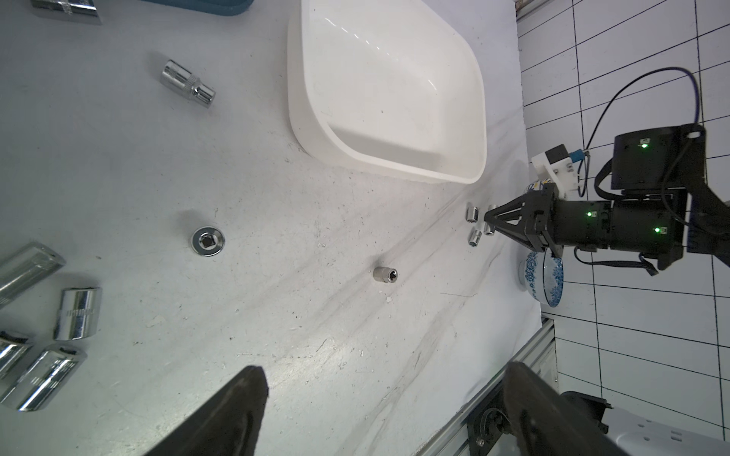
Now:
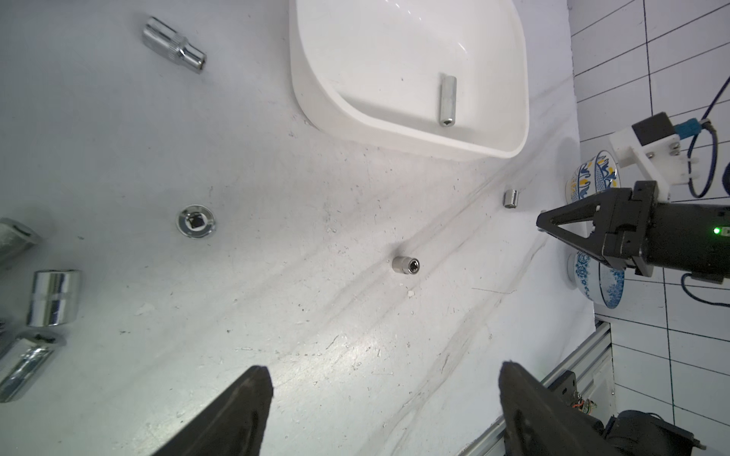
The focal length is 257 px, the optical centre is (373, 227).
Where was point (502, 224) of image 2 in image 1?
[465, 236]
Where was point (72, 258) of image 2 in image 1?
[92, 276]
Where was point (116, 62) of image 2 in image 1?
[134, 98]
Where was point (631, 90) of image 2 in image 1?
[567, 122]
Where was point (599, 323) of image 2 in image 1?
[545, 320]
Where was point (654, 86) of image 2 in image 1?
[585, 120]
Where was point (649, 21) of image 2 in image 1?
[580, 68]
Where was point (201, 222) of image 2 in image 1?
[212, 242]
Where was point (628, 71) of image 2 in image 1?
[565, 106]
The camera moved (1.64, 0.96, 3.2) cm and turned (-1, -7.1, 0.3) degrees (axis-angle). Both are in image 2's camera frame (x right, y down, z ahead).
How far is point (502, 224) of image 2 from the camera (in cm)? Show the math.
Same point in image 1: (465, 236)
Lens distortion: small
With the camera's turn undone = (465, 236) rotated by (1, 7.1, -0.3) degrees = (503, 231)
Parallax in y = 231 − 224 = 7 px, too small to triangulate
Estimated depth ≈ 36.0 cm
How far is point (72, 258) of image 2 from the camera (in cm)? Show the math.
Same point in image 1: (92, 276)
Lens distortion: small
With the camera's turn undone = (92, 276) rotated by (1, 7.1, -0.3) degrees = (155, 267)
Parallax in x = 155 − 72 = 83 px
Pixels from centre = 155 − 373 = -218 px
Depth = (focal length × move right − pixels from centre × move ahead) / parallax = (257 × 1.64 − (-218) × 3.2) / 83 = (421.48 − (-697.6)) / 83 = 1119.08 / 83 = 13.5 cm
